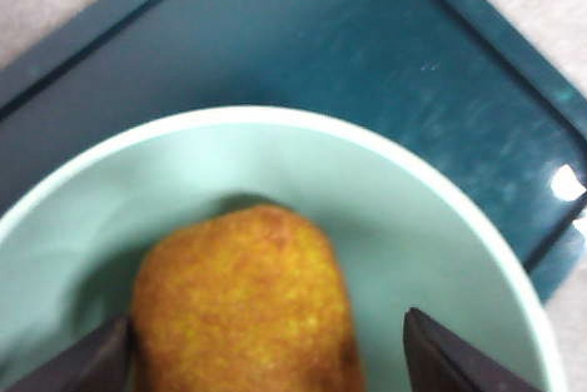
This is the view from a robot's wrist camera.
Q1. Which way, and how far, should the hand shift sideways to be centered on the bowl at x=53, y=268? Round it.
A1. Left: 5 cm.

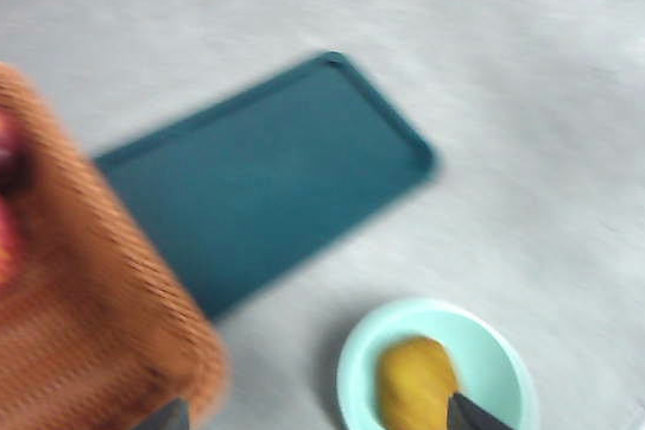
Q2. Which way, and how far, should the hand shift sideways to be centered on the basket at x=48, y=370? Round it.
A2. Left: 17 cm.

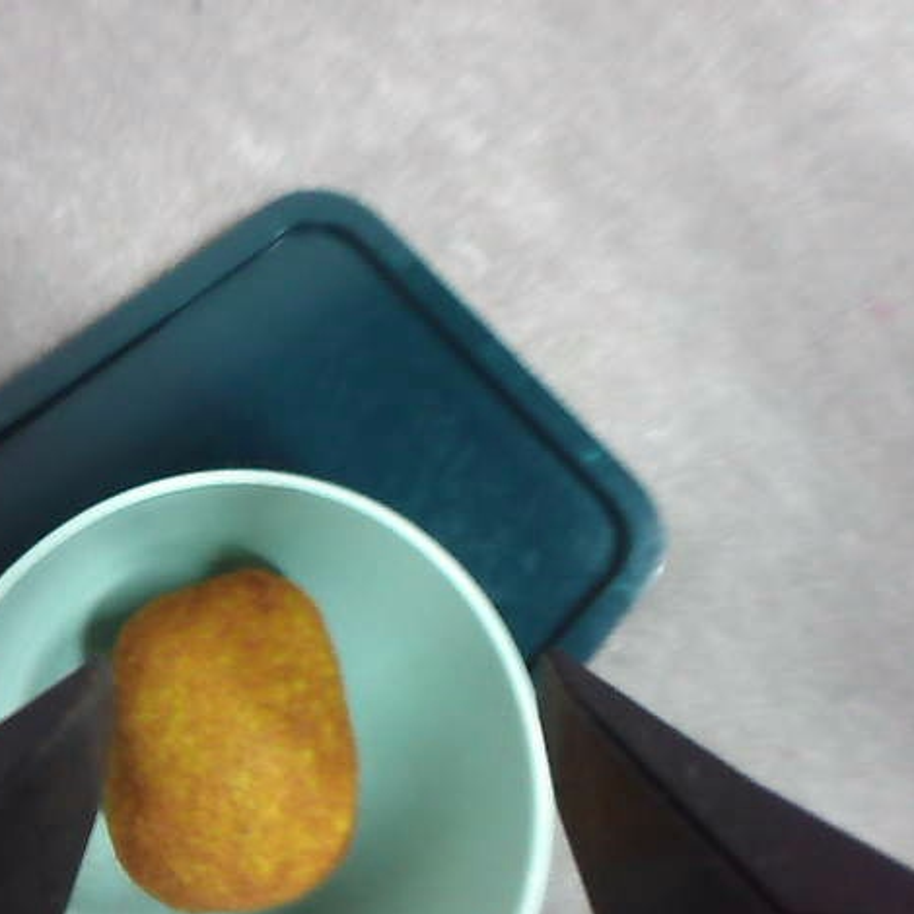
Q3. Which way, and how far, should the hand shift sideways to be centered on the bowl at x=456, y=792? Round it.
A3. Right: 3 cm.

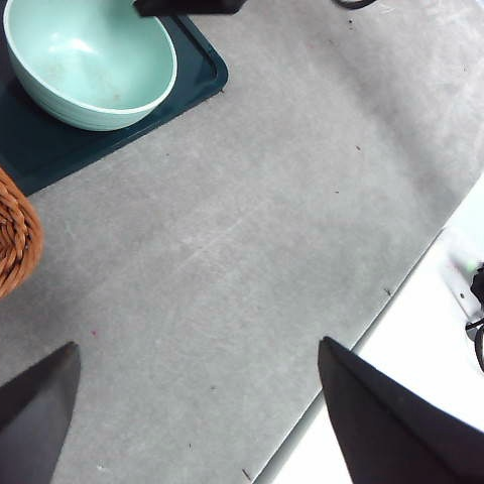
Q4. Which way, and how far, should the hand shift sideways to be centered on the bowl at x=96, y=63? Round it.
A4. Left: 9 cm.

